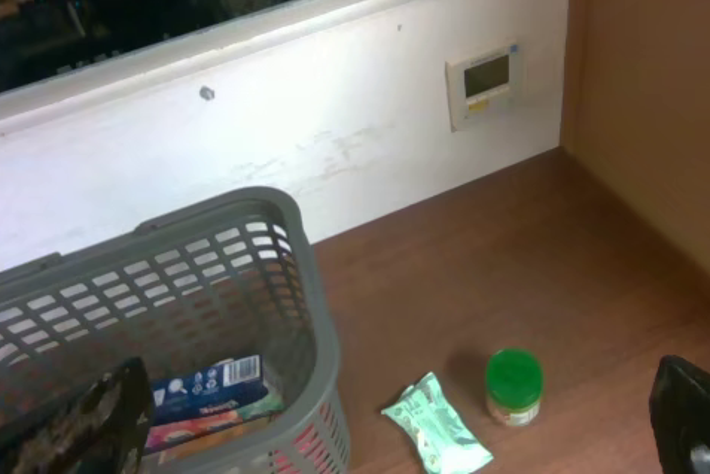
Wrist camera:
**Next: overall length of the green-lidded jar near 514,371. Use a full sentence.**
At full length, the green-lidded jar near 514,371 measures close to 0.092 metres.

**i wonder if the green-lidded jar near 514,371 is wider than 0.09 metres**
no

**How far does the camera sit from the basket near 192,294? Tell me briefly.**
The depth at the basket near 192,294 is 0.615 metres.

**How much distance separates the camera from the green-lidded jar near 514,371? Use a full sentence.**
The picture puts the green-lidded jar near 514,371 at a depth of 0.558 metres.

